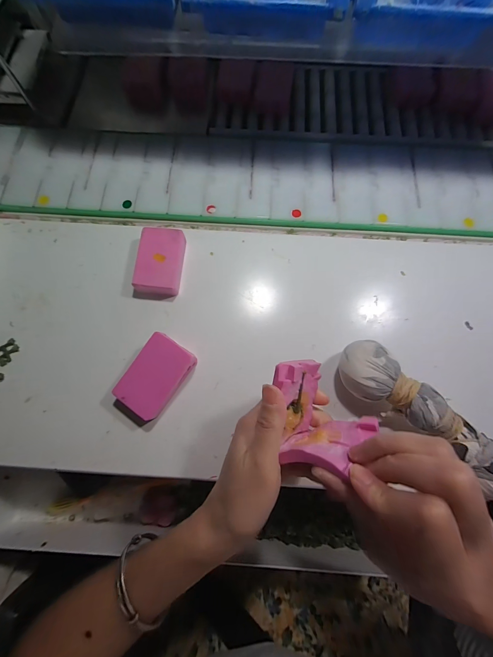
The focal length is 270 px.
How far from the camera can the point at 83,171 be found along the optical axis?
319mm

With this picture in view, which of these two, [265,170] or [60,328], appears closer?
[60,328]

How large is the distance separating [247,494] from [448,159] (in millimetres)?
420

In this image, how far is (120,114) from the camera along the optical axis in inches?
14.30

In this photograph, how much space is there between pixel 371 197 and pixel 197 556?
0.368 meters

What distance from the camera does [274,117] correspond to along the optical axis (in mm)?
353

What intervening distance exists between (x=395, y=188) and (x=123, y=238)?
12.46 inches

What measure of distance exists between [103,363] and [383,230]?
0.332 meters

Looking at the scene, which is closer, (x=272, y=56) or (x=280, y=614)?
(x=272, y=56)

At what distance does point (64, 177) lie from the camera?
317 millimetres

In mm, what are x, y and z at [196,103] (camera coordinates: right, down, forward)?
(-66, -301, 363)

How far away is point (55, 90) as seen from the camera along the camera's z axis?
1.139 feet

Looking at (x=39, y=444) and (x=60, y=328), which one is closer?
(x=39, y=444)

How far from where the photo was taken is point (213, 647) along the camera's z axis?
269 mm

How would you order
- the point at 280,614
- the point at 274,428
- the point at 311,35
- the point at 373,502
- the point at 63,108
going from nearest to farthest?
the point at 373,502
the point at 274,428
the point at 311,35
the point at 280,614
the point at 63,108

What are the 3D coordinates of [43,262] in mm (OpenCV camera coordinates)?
(-223, -73, 297)

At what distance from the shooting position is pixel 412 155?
324 millimetres

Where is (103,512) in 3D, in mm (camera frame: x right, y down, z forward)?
(-165, 213, 314)

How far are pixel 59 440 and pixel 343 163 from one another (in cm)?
42.3

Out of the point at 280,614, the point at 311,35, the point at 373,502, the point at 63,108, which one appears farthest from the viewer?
the point at 63,108

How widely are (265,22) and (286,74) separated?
5.65 inches

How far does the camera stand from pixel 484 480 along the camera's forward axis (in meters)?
0.202

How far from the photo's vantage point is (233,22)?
0.232m
